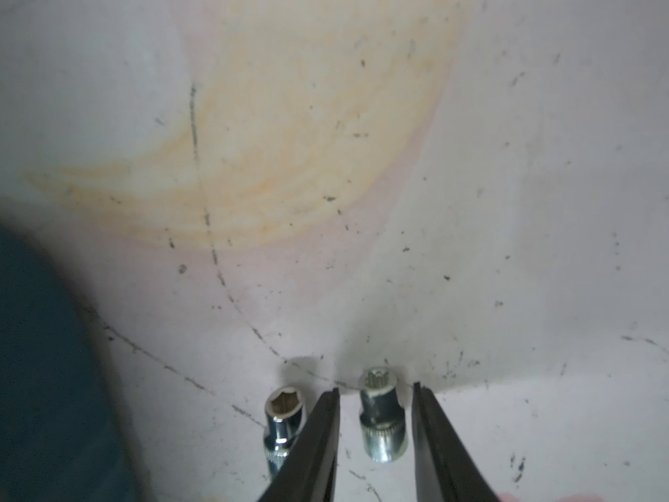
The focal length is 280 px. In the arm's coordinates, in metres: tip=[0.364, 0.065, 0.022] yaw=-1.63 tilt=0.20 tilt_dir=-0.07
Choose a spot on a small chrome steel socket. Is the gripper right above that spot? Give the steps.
Small chrome steel socket: pixel (383, 427)
Going straight down, the gripper lands at: (374, 406)
Gap right in the image ≈ 0.003 m
Gap up in the image ≈ -0.003 m
Image right, in the arm's axes = (cos(yaw), sin(yaw)) = (cos(-1.63), sin(-1.63)) = (-0.059, -0.998)
Image up, in the arm's axes = (-sin(yaw), cos(yaw)) = (0.998, -0.059)
Move = gap right × image right + gap up × image up = 0.003 × (-0.059, -0.998) + (-0.003) × (0.998, -0.059) = (-0.003, -0.003) m
Target = tip + move = (0.364, 0.065) + (-0.003, -0.003) = (0.361, 0.062) m
Distance to move = √((-0.003)² + (-0.003)²) = 0.004 m
Lined up (within 0.02 m)? 0.004 < 0.02, so yes
